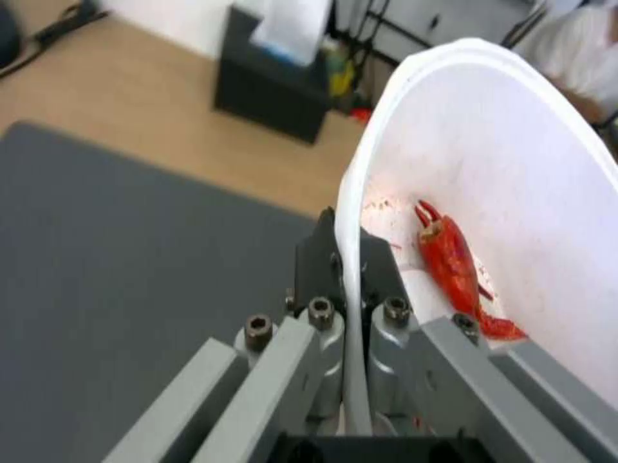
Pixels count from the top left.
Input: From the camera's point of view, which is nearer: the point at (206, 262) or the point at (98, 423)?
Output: the point at (98, 423)
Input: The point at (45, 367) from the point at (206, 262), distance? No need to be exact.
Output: around 0.19 meters
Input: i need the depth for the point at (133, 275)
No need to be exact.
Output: around 0.39 meters
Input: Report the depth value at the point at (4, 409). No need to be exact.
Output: around 0.29 meters
